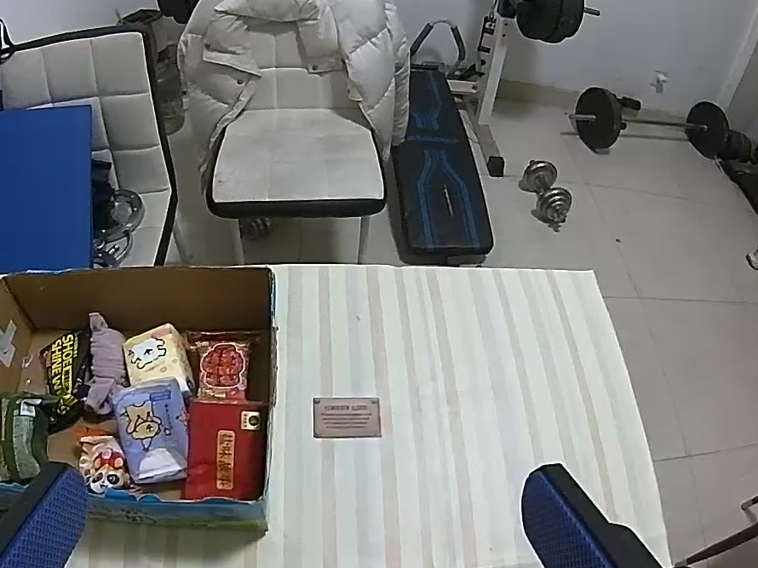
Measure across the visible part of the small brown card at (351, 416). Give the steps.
True size ≈ 7.2 cm
Edge pixels: (314, 418), (379, 416)
Size in pixels = √((379 - 314)² + (418 - 416)²) = 65 px
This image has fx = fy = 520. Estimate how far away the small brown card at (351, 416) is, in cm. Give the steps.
Depth = focal length × true size / size in pixels = 520 × 7.2 / 65 = 57.6 cm
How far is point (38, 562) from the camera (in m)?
0.084
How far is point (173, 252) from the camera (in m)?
1.548
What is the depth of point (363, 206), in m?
1.203
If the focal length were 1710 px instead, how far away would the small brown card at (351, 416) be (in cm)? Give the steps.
Depth = focal length × true size / size in pixels = 1710 × 7.2 / 65 = 189.4 cm
